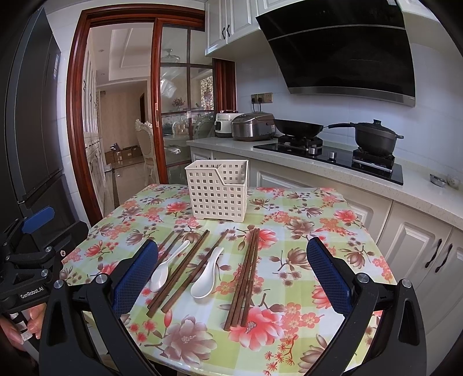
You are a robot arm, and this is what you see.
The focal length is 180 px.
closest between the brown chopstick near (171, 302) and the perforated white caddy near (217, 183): The brown chopstick
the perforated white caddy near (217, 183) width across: 15 cm
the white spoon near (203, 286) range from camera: 27 cm
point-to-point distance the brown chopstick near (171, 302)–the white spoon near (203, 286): 6 cm
